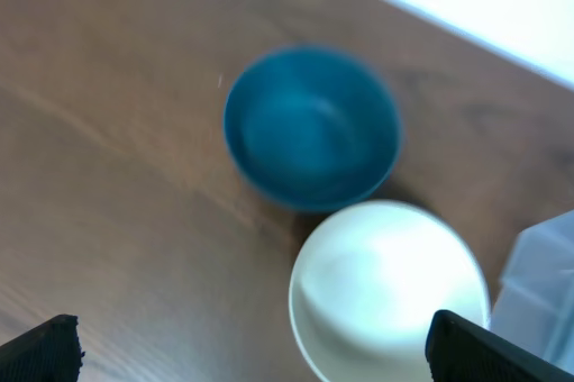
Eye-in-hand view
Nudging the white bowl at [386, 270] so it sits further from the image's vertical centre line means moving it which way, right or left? right
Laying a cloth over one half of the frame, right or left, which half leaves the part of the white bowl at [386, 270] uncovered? left
